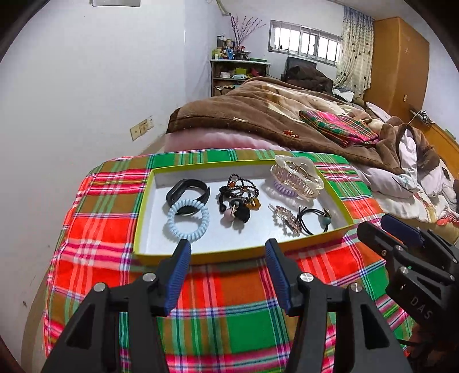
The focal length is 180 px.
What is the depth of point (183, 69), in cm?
128.8
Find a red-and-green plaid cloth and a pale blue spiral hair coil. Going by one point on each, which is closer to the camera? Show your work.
Red-and-green plaid cloth: at (228, 324), depth ≈ 14.4 cm
Pale blue spiral hair coil: at (196, 235), depth ≈ 20.8 cm
Compare the depths: 14.4 < 20.8
Closer to the camera: red-and-green plaid cloth
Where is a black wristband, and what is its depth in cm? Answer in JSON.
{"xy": [172, 196], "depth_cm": 24.4}
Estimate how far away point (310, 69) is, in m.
1.63
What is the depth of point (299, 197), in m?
0.27
